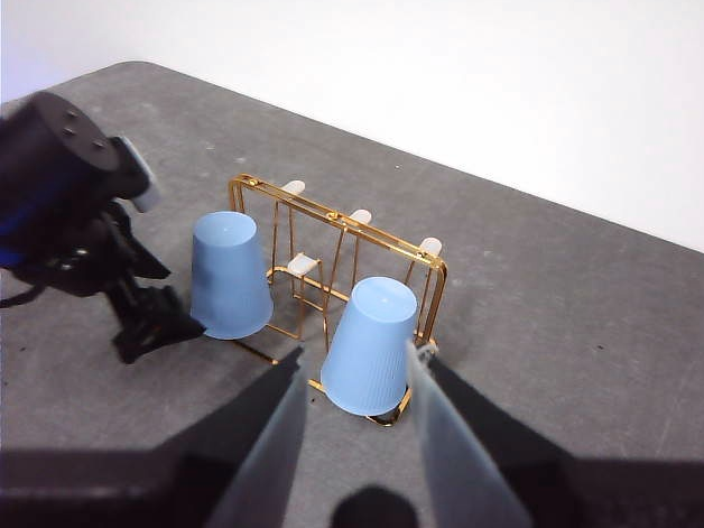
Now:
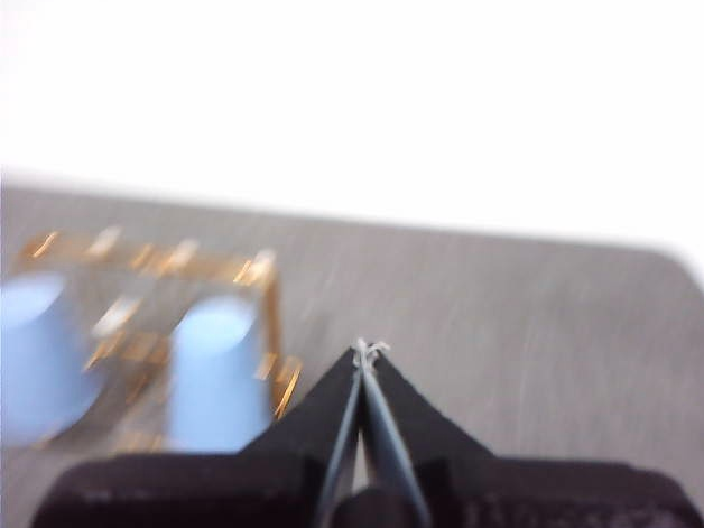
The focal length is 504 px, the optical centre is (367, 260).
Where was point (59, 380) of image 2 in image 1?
[245, 301]
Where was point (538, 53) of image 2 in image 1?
out of view
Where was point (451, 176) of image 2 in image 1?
[648, 169]
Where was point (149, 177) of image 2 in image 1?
[333, 107]
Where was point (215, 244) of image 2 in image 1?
[382, 190]
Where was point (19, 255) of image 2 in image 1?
[215, 162]
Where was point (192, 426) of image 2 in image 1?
[347, 376]
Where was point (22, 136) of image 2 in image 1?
[231, 46]
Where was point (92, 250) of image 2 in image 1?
[292, 194]
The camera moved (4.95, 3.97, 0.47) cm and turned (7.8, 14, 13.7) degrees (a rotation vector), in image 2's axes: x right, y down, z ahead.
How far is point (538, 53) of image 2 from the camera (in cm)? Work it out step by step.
Match in image 1: out of view, so can't triangulate
Depth ≈ 70.2 cm
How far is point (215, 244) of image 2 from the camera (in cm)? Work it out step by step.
Match in image 1: (382, 190)
Lens distortion: small
With the camera's turn undone = (382, 190) rotated by (-7.8, -14, -13.7) degrees = (249, 271)
Disparity in x = 249 - 215 = 34 px
Pixels from centre = 249 - 367 = -118 px
Depth = (focal length * move right - pixels from centre * move ahead) / disparity = (504 * 4.95 - (-118) * 0.47) / 34 = (2494.8 - (-55.46)) / 34 = 2550.26 / 34 = 75.0 cm
